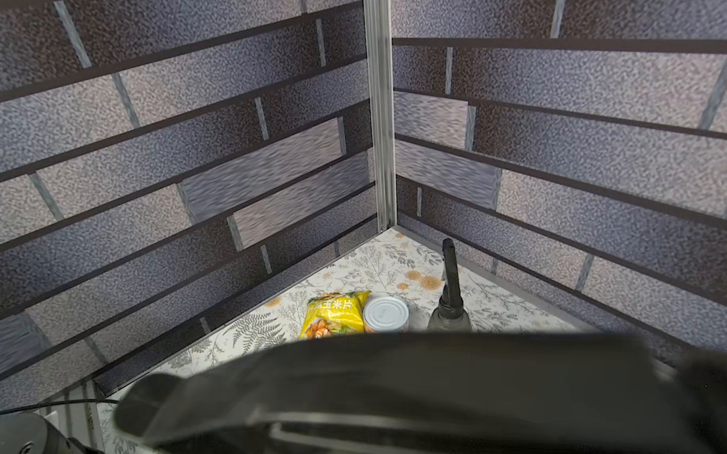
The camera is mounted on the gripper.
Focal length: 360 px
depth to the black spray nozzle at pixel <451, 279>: 46 cm
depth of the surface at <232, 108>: 61 cm
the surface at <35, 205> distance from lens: 46 cm
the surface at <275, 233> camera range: 76 cm
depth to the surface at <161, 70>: 52 cm
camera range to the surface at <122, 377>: 62 cm
